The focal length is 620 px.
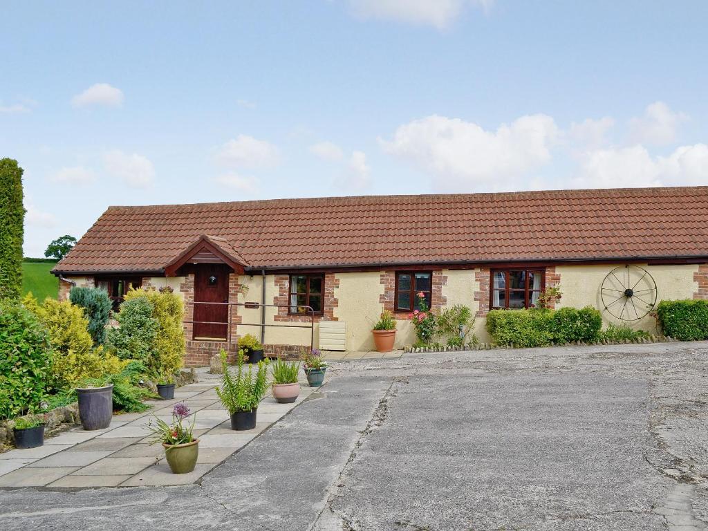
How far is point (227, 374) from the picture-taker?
29.2ft

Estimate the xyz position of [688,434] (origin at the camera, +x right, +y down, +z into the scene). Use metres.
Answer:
(4.15, 2.09, 7.70)

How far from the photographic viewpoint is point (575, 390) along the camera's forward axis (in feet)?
34.5

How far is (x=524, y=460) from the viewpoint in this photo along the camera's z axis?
6.86m

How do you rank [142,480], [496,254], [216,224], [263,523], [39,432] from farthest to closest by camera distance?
[216,224] > [496,254] > [39,432] > [142,480] > [263,523]

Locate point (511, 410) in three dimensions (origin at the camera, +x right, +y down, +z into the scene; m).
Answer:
(2.36, 2.16, 9.28)

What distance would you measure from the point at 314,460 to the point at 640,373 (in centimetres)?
772

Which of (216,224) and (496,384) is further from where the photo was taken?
(216,224)

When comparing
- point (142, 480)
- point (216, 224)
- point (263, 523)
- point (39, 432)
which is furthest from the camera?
point (216, 224)

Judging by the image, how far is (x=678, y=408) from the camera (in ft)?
29.7

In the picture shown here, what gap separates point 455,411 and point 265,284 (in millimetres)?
10703

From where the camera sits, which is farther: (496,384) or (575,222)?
(575,222)

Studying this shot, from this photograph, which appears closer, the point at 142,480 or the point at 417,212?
the point at 142,480

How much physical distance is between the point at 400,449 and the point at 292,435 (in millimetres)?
1697

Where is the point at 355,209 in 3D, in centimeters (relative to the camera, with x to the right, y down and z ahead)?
(4, -192, 2142)

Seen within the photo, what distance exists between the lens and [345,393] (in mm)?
11453

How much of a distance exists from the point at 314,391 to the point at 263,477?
17.0 feet

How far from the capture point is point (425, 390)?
441 inches

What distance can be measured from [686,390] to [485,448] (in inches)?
191

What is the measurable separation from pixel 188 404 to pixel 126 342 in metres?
2.03

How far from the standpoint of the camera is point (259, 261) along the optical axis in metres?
19.2

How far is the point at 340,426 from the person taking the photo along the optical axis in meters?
8.78

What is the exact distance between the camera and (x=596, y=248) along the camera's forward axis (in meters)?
18.0
